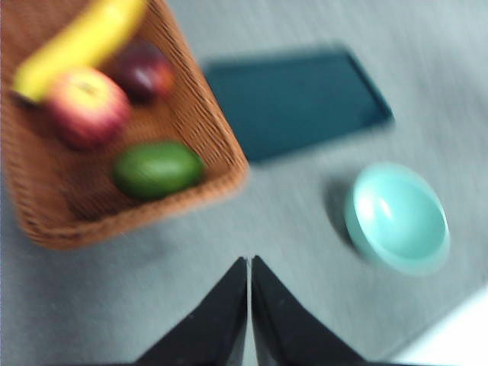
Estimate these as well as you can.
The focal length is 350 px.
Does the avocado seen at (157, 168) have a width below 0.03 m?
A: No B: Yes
A: No
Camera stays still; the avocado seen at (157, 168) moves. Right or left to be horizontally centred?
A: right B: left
A: right
